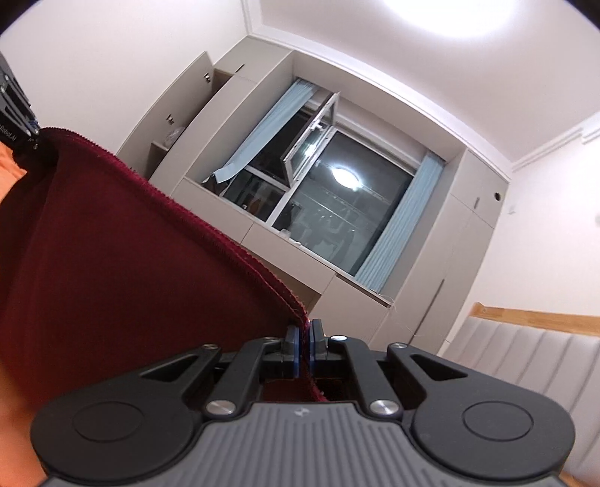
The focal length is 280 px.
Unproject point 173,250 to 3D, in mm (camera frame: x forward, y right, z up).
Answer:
(122, -62, 4)

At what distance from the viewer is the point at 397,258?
7.805ft

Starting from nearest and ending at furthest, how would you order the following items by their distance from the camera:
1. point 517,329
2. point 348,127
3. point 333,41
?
point 517,329
point 333,41
point 348,127

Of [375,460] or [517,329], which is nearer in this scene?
[375,460]

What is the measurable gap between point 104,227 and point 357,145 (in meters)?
3.082

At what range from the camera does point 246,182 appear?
108.17 inches

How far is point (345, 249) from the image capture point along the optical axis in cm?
284.9

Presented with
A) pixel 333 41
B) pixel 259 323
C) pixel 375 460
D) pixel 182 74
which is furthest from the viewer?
pixel 333 41

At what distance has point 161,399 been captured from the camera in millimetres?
54

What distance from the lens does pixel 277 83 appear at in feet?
7.554

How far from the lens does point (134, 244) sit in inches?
4.72

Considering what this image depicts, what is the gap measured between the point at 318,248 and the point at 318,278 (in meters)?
0.951

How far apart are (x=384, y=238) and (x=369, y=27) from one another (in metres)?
1.904

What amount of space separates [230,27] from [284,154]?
4.755ft

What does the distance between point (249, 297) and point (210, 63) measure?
2719 mm

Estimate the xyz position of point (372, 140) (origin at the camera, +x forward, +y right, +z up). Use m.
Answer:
(2.680, 0.726, 1.259)

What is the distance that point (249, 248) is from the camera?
1.919m

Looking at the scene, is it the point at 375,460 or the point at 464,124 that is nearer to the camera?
the point at 375,460

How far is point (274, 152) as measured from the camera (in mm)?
2609

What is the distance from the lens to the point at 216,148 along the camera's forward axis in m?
2.138

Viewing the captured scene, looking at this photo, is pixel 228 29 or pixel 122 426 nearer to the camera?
pixel 122 426

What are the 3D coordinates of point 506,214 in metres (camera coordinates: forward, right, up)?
(1.908, 1.747, 0.394)

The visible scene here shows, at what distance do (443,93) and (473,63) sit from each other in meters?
0.491
